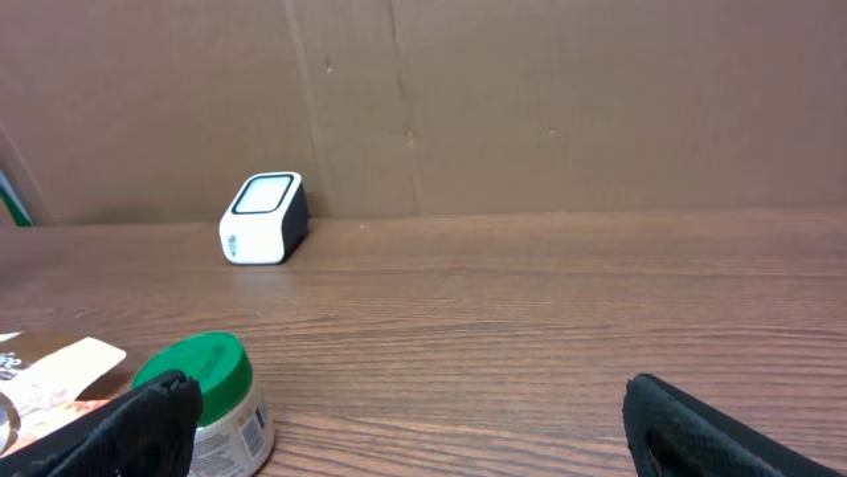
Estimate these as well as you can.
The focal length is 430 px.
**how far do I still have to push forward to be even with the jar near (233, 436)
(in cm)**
11.6 cm

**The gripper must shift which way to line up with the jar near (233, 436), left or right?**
Left

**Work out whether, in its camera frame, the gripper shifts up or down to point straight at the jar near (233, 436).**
Down

